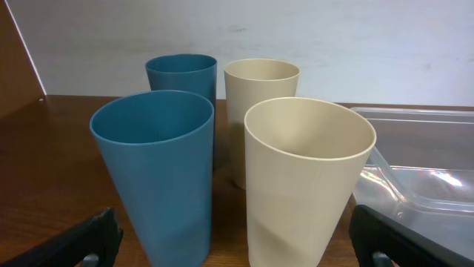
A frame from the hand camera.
Question: Identify the one nearer the gripper fingertips: the blue cup at (158, 174) or the cream cup at (305, 182).
Answer: the cream cup

